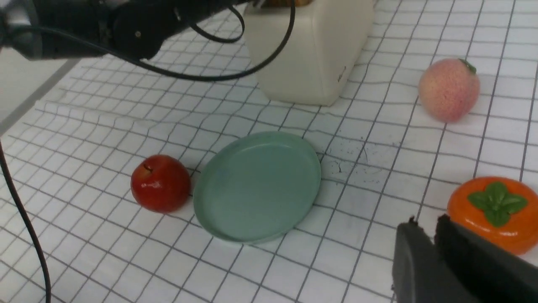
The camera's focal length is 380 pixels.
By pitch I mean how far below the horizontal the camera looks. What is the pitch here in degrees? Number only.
45

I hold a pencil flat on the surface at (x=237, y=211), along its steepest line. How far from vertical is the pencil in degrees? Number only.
89

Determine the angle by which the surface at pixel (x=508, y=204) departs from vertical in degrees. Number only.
75

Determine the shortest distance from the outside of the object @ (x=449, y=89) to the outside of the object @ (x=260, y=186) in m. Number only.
0.153

